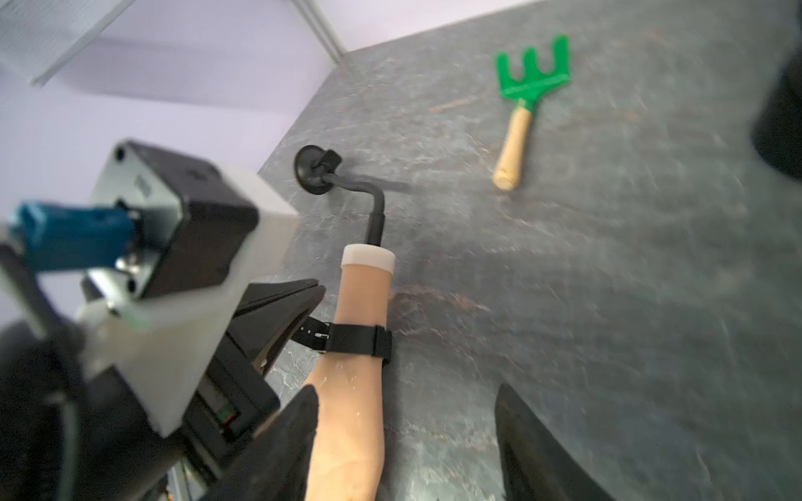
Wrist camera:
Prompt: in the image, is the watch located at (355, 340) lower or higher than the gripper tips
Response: In the image, the watch located at (355, 340) appears higher than the gripper tips.

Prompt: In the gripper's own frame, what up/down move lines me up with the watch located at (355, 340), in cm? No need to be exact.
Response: The up/down offset of the watch located at (355, 340) from the tool axis, in the gripper's own frame, is 7 cm down.

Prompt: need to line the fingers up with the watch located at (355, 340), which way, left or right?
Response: To center on the watch located at (355, 340), the arm must translate left.

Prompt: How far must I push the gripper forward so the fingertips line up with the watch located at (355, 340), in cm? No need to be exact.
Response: The axial distance from the jaws to the watch located at (355, 340) is 10 cm.

